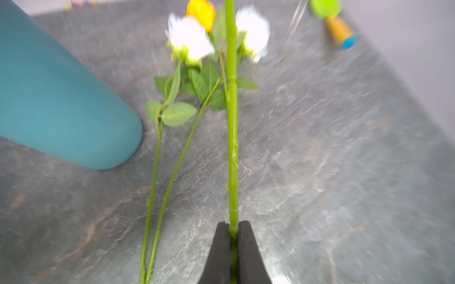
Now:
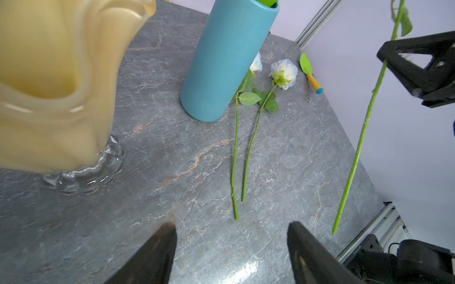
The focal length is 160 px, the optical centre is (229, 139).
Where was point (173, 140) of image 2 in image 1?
[61, 207]
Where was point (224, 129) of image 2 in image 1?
[143, 170]
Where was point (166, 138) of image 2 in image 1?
[52, 206]
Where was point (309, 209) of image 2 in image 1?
out of view
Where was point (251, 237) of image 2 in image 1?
out of view
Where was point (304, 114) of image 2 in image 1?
[314, 96]
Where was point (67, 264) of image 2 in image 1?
out of view
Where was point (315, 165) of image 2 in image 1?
[330, 195]
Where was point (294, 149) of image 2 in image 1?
[282, 173]
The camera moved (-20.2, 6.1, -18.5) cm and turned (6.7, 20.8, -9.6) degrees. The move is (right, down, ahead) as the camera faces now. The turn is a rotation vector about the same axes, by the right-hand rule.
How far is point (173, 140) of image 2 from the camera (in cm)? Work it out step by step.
In image 1: (61, 207)
Lens distortion: small
Without the rotation = (61, 207) rotated by (-6.7, -20.8, 9.6) degrees = (-209, 236)
Disparity in x = -209 − 173 = -382 px
Pixels from centre = -209 − 229 = -438 px
Depth = (focal length × move right − pixels from centre × move ahead) / disparity = (160 × (-20.2) − (-438) × (-18.5)) / (-382) = (-3232 − 8103) / (-382) = -11335 / (-382) = 29.7 cm
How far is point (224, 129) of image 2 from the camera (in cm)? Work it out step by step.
In image 1: (143, 170)
Lens distortion: small
Without the rotation = (143, 170) rotated by (-6.7, -20.8, 9.6) degrees = (31, 178)
Disparity in x = 31 − 224 = -193 px
Pixels from centre = 31 − 229 = -198 px
Depth = (focal length × move right − pixels from centre × move ahead) / disparity = (160 × (-20.2) − (-198) × (-18.5)) / (-193) = (-3232 − 3663) / (-193) = -6895 / (-193) = 35.7 cm
